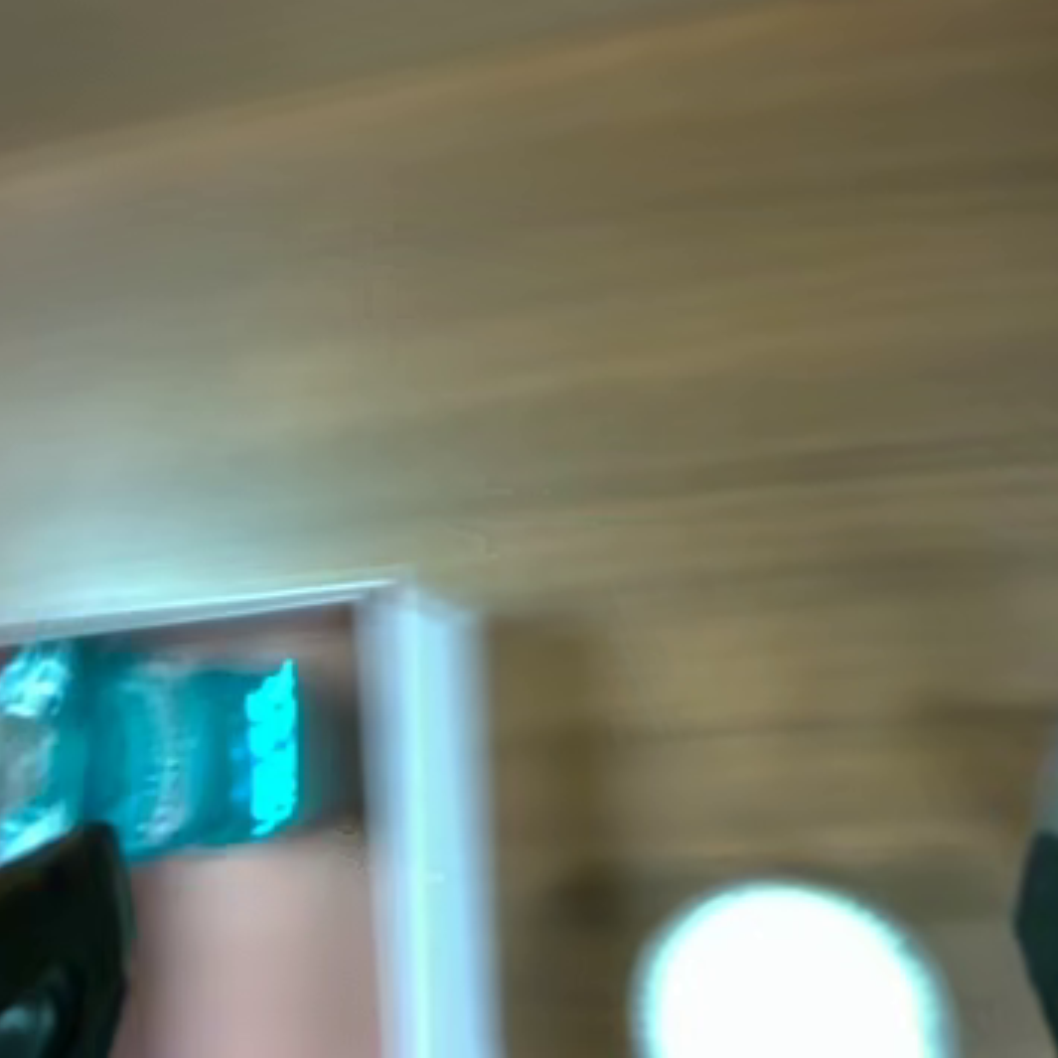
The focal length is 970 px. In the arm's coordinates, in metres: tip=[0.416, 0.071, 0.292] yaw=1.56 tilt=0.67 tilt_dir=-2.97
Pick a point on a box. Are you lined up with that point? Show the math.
Box: pixel (320, 934)
Spot straight below the gripper: (708, 780)
Offset right in the image ≈ -0.162 m
Offset up in the image ≈ -0.065 m
Image right, in the arm's axes = (cos(yaw), sin(yaw)) = (cos(1.56), sin(1.56)) = (0.011, 1.000)
Image up, in the arm's axes = (-sin(yaw), cos(yaw)) = (-1.000, 0.011)
Move = offset right × image right + offset up × image up = -0.162 × (0.011, 1.000) + (-0.065) × (-1.000, 0.011) = (0.063, -0.163) m
Target = tip + move = (0.416, 0.071) + (0.063, -0.163) = (0.479, -0.092) m
Length of the move = √(0.063² + (-0.163)²) = 0.175 m
Lined up (within 0.02 m)? 0.175 ≥ 0.02, so no
